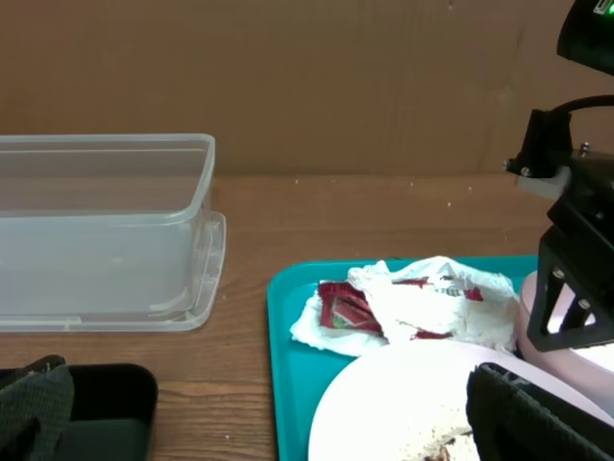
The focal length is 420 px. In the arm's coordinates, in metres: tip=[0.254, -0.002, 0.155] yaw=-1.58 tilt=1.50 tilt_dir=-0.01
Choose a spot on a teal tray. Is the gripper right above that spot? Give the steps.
Teal tray: at (306, 366)
Going straight down, the gripper lands: below the image
Error right in the image ~ 0.029 m
Error up in the image ~ 0.147 m
Image right, in the arm's axes = (cos(yaw), sin(yaw)) = (cos(-1.58), sin(-1.58)) = (-0.009, -1.000)
Image up, in the arm's axes = (-sin(yaw), cos(yaw)) = (1.000, -0.009)
Move = error right * image right + error up * image up = 0.029 * (-0.009, -1.000) + 0.147 * (1.000, -0.009) = (0.147, -0.030) m
Target = tip + move = (0.254, -0.002) + (0.147, -0.030) = (0.401, -0.032) m
Distance to move = sqrt(0.147**2 + (-0.030)**2) = 0.150 m
Lined up (within 0.02 m)? 0.150 >= 0.02, so no
